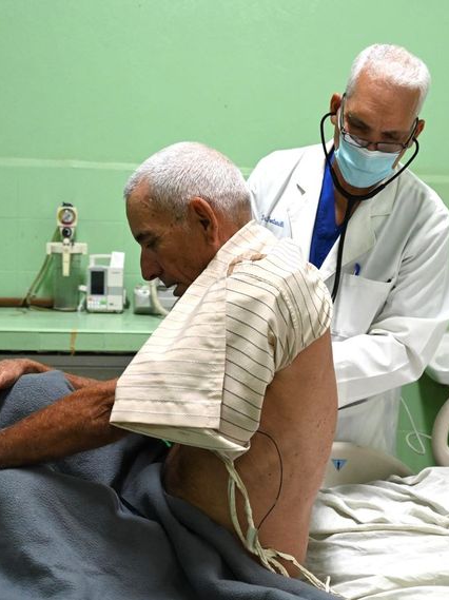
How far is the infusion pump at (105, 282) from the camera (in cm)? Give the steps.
Endpoints: (105, 253), (105, 312)
Physical size ≈ 23.6 cm
Size in the image = 312 - 253 = 59 px
Focal length ≈ 760 px
Depth = focal length * physical size / size in the image = 760 * 23.6 / 59 = 304.0 cm
